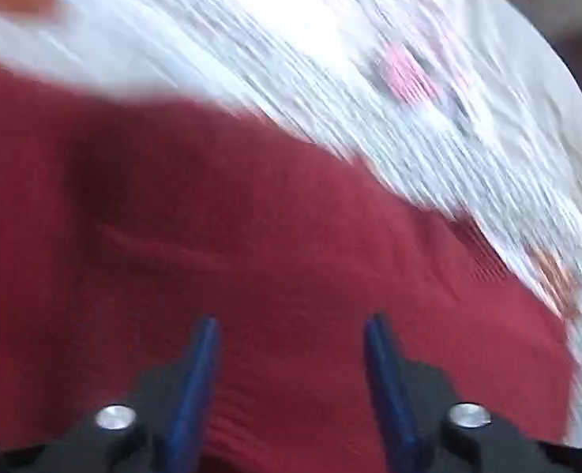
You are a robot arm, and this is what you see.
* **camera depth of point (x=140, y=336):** 6.9 inches
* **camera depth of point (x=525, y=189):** 20.1 inches
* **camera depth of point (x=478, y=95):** 33.1 inches
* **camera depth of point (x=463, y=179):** 19.0 inches
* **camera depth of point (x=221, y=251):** 7.9 inches
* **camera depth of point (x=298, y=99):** 14.0 inches
